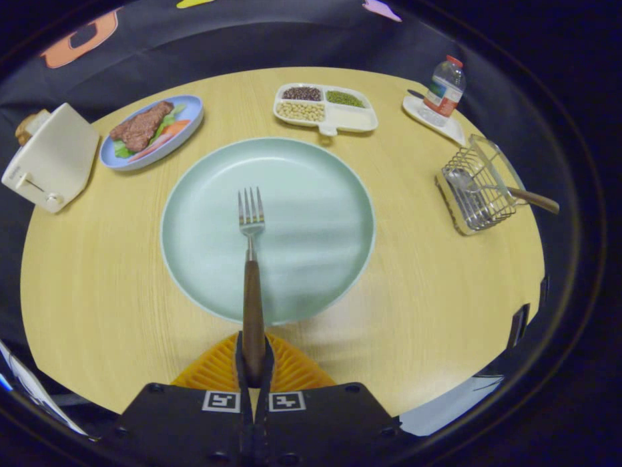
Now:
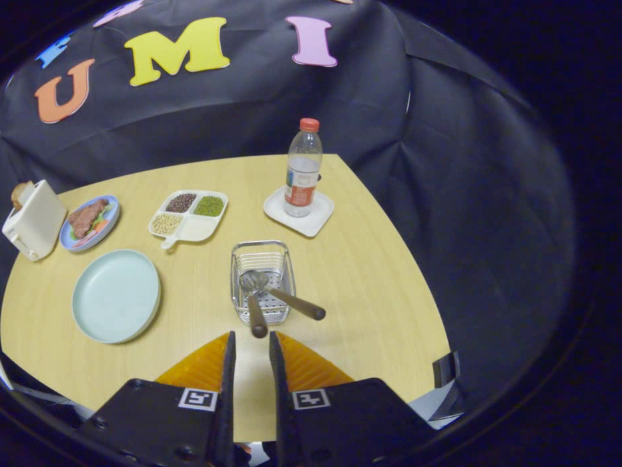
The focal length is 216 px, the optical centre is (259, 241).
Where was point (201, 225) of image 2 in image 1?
[354, 116]
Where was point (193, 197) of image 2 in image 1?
[315, 90]
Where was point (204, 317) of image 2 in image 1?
[426, 227]
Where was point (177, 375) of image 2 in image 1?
on the gripper
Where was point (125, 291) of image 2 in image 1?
[284, 204]
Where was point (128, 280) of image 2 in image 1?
[283, 186]
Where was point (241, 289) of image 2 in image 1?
[457, 189]
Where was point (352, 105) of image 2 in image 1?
out of view
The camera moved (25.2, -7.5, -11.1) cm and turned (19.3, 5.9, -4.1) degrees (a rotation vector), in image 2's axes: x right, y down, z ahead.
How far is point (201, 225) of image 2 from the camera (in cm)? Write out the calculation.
Match in image 1: (354, 116)
Lens distortion: too large to triangulate
Depth ≈ 44.0 cm
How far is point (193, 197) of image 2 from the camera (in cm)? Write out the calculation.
Match in image 1: (315, 90)
Lens distortion: too large to triangulate
Depth ≈ 50.4 cm
